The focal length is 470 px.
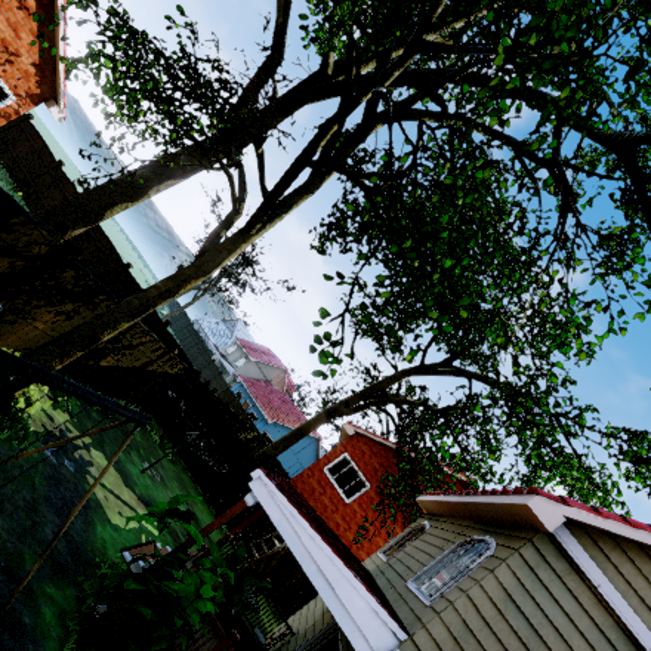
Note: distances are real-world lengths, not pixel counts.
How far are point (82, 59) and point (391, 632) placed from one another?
9494mm

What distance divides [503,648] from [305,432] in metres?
14.8

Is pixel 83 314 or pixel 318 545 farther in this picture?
pixel 83 314

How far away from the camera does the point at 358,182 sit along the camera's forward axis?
27.1 feet

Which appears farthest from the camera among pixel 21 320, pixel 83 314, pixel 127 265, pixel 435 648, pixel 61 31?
pixel 127 265

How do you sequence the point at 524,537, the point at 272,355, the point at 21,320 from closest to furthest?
the point at 524,537, the point at 21,320, the point at 272,355

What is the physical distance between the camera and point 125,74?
7.92m

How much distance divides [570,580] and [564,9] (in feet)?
27.1

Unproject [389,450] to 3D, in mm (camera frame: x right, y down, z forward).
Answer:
(3108, 6252, 22912)

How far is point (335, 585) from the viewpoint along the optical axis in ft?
21.9

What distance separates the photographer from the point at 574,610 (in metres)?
6.55

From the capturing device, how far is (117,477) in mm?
10746

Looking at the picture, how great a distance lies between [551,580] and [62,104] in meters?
18.0

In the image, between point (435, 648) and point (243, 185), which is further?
point (243, 185)

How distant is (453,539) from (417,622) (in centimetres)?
316

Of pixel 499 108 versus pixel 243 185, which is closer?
pixel 499 108

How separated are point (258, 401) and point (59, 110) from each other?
34.4m

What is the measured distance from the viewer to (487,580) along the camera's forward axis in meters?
6.67

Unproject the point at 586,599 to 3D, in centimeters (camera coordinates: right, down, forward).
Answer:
(373, 396, 660)

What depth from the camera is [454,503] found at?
1058cm

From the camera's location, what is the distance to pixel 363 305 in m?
4.47

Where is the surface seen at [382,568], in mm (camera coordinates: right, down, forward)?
(1391, 6081, 11301)

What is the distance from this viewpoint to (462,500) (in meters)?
9.92
